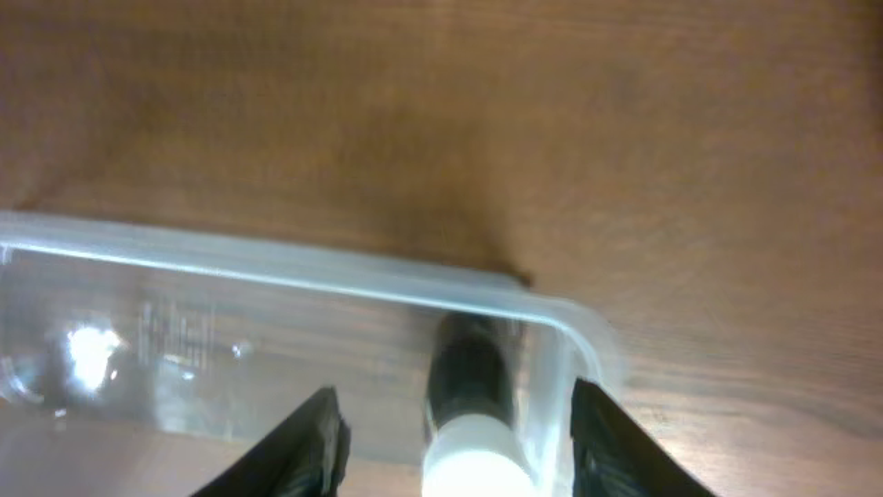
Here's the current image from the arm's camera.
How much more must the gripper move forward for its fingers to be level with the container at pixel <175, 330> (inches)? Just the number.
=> 5.2
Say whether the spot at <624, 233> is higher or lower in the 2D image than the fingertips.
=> higher
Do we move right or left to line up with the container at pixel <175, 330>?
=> left
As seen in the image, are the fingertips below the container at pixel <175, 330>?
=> yes
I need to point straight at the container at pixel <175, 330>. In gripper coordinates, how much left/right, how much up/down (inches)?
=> 5.7 to the left / 2.9 down
